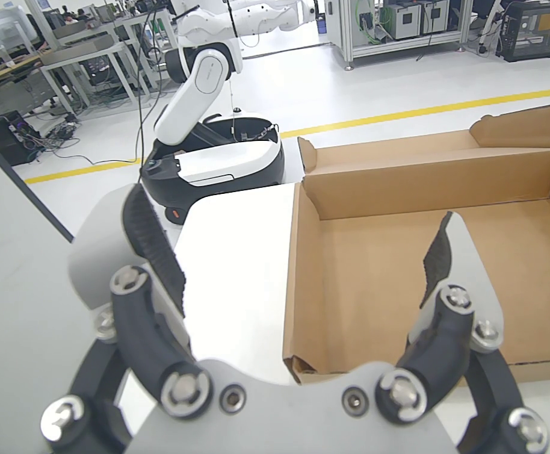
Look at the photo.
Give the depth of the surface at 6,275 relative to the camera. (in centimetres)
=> It's 41.5 cm away.
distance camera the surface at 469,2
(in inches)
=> Somewhere near 93.2 in.
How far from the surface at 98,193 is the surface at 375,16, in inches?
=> Estimated: 115.6 in.
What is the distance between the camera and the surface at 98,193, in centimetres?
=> I'd estimate 207.3 cm.
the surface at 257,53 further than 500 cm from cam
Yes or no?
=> No.
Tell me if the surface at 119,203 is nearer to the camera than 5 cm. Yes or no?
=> No.
